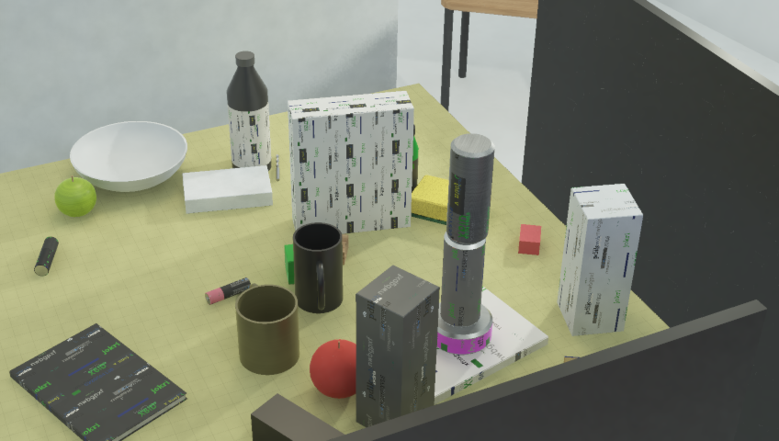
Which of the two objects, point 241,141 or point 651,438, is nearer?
point 651,438

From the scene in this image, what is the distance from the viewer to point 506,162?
3.637 metres

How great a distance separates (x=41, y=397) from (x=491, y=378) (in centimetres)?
57.5

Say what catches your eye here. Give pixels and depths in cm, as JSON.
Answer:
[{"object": "book", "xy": [97, 386], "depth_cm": 148.3}, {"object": "bottle", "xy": [248, 115], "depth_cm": 184.3}]

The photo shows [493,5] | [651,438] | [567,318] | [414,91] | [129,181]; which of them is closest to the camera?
[651,438]

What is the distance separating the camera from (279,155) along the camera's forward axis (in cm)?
196.5

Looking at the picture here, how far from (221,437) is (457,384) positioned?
0.306 m

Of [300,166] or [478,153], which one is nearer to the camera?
[478,153]

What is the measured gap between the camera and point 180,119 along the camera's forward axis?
214.1 cm

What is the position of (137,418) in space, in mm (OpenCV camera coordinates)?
(-312, 245, 1437)

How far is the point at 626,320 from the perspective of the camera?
1.622 meters

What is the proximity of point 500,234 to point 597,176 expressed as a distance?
0.458m

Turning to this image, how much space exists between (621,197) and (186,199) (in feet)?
2.237

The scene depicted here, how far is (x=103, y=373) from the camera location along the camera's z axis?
59.18 inches

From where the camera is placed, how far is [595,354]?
53.28 inches

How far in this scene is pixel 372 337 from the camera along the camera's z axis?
135.2 centimetres

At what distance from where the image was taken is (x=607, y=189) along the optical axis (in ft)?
5.041

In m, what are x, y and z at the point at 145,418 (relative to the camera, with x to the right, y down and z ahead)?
(-0.301, 0.245, 1.438)
